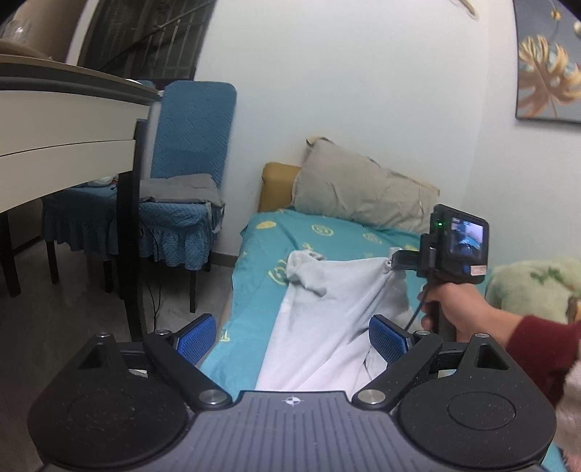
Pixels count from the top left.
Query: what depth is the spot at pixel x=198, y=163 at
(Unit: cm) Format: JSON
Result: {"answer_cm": 114.8}
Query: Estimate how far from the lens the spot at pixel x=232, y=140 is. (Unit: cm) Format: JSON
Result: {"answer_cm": 117.8}
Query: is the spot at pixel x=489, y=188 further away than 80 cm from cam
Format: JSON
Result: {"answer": true}
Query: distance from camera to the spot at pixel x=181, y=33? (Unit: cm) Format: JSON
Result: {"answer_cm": 99.9}
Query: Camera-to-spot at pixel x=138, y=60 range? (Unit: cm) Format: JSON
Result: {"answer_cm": 103.5}
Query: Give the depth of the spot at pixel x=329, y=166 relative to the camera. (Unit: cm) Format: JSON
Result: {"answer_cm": 107.7}
